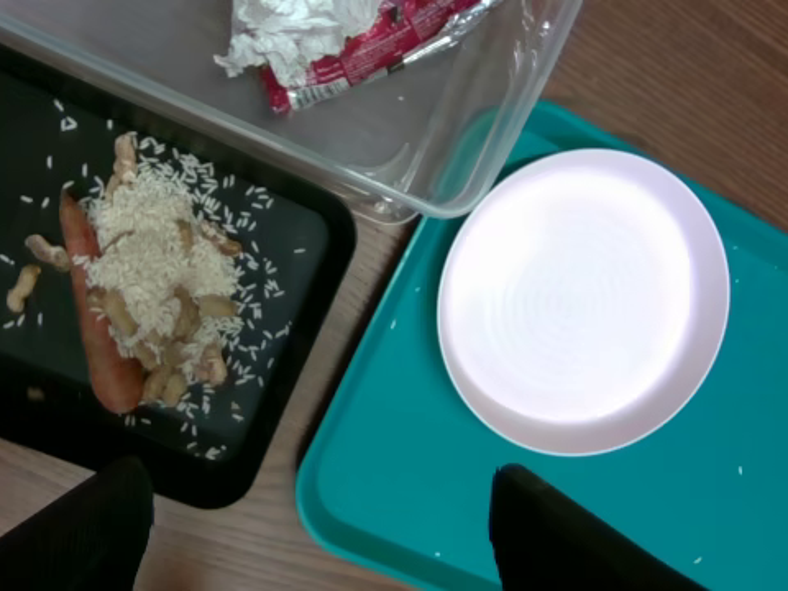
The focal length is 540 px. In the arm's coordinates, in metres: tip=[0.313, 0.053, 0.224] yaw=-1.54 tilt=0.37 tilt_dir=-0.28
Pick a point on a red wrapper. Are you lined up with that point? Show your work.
Red wrapper: pixel (339, 71)
Spot straight below the gripper: (277, 314)
Offset right in the picture ≈ 0.032 m
Offset up in the picture ≈ 0.134 m
Picture right, in the arm's axes = (cos(yaw), sin(yaw)) = (cos(-1.54), sin(-1.54)) = (0.031, -1.000)
Picture up, in the arm's axes = (-sin(yaw), cos(yaw)) = (1.000, 0.031)
Move = offset right × picture right + offset up × picture up = 0.032 × (0.031, -1.000) + 0.134 × (1.000, 0.031) = (0.135, -0.028) m
Goal = tip + move = (0.313, 0.053) + (0.135, -0.028) = (0.448, 0.025) m
Length of the move = √(0.135² + (-0.028)²) = 0.138 m
Lined up (within 0.02 m)? 0.138 ≥ 0.02, so no
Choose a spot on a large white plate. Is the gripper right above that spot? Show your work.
Large white plate: pixel (586, 286)
Spot straight below the gripper: (277, 314)
Offset right in the picture ≈ 0.195 m
Offset up in the picture ≈ 0.017 m
Picture right, in the arm's axes = (cos(yaw), sin(yaw)) = (cos(-1.54), sin(-1.54)) = (0.031, -1.000)
Picture up, in the arm's axes = (-sin(yaw), cos(yaw)) = (1.000, 0.031)
Move = offset right × picture right + offset up × picture up = 0.195 × (0.031, -1.000) + 0.017 × (1.000, 0.031) = (0.023, -0.194) m
Goal = tip + move = (0.313, 0.053) + (0.023, -0.194) = (0.336, -0.141) m
Length of the move = √(0.023² + (-0.194)²) = 0.195 m
Lined up (within 0.02 m)? 0.195 ≥ 0.02, so no
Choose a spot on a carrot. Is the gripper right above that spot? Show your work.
Carrot: pixel (115, 371)
Spot straight below the gripper: (277, 314)
Offset right in the picture ≈ -0.090 m
Offset up in the picture ≈ -0.028 m
Picture right, in the arm's axes = (cos(yaw), sin(yaw)) = (cos(-1.54), sin(-1.54)) = (0.031, -1.000)
Picture up, in the arm's axes = (-sin(yaw), cos(yaw)) = (1.000, 0.031)
Move = offset right × picture right + offset up × picture up = -0.090 × (0.031, -1.000) + (-0.028) × (1.000, 0.031) = (-0.031, 0.089) m
Goal = tip + move = (0.313, 0.053) + (-0.031, 0.089) = (0.282, 0.142) m
Length of the move = √((-0.031)² + 0.089²) = 0.094 m
Lined up (within 0.02 m)? 0.094 ≥ 0.02, so no
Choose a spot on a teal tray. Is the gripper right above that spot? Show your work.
Teal tray: pixel (746, 527)
Spot straight below the gripper: (277, 314)
Offset right in the picture ≈ 0.330 m
Offset up in the picture ≈ -0.155 m
Picture right, in the arm's axes = (cos(yaw), sin(yaw)) = (cos(-1.54), sin(-1.54)) = (0.031, -1.000)
Picture up, in the arm's axes = (-sin(yaw), cos(yaw)) = (1.000, 0.031)
Move = offset right × picture right + offset up × picture up = 0.330 × (0.031, -1.000) + (-0.155) × (1.000, 0.031) = (-0.145, -0.335) m
Goal = tip + move = (0.313, 0.053) + (-0.145, -0.335) = (0.168, -0.282) m
Length of the move = √((-0.145)² + (-0.335)²) = 0.365 m
Lined up (within 0.02 m)? 0.365 ≥ 0.02, so no
